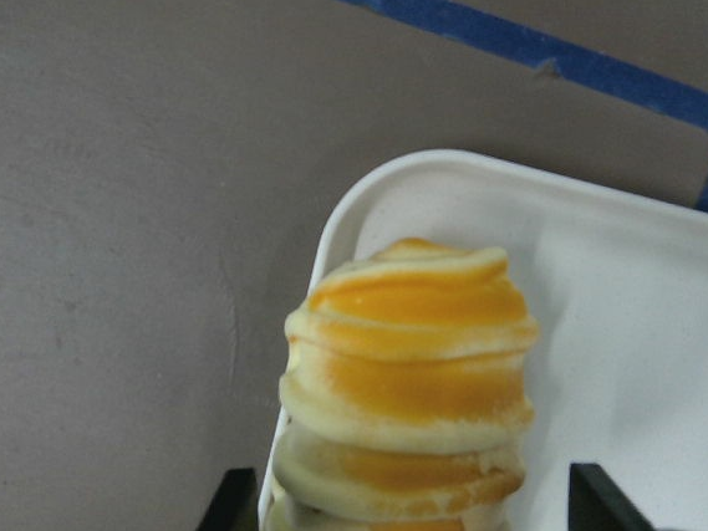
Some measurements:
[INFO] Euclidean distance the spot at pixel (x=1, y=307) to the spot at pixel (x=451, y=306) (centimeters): 13.0
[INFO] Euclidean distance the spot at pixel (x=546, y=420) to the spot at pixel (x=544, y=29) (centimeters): 11.4
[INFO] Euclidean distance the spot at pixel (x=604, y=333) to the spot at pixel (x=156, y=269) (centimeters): 13.3
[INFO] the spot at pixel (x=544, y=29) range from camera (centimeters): 16.2
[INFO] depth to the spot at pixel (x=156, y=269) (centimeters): 16.8
